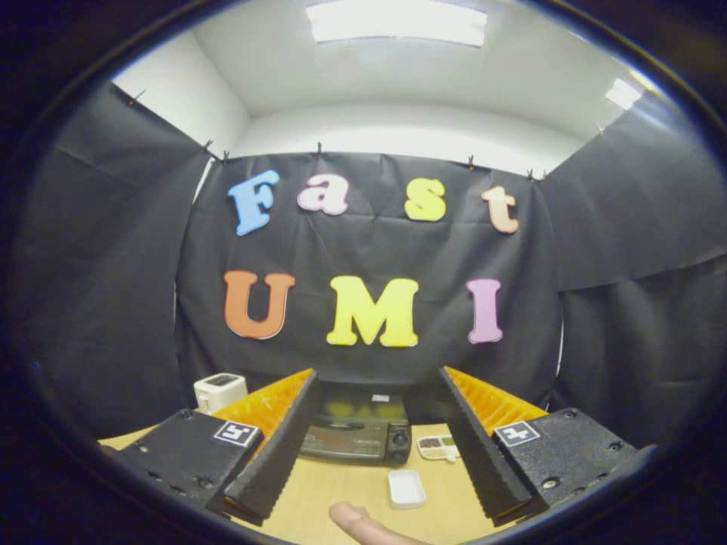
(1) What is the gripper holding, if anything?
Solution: nothing
(2) Give me the depth of the square black-and-white marker at (x=237, y=433). Answer in a sentence.
Solution: The estimated depth of the square black-and-white marker at (x=237, y=433) from the camera is 6 cm.
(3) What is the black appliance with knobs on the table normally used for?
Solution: heating or toasting food
(4) Tell me the distance from the viewpoint to the toaster oven at (x=358, y=430). Answer in a sentence.
Solution: The camera is separated from the toaster oven at (x=358, y=430) by 46 cm.
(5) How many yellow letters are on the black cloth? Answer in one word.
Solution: Two
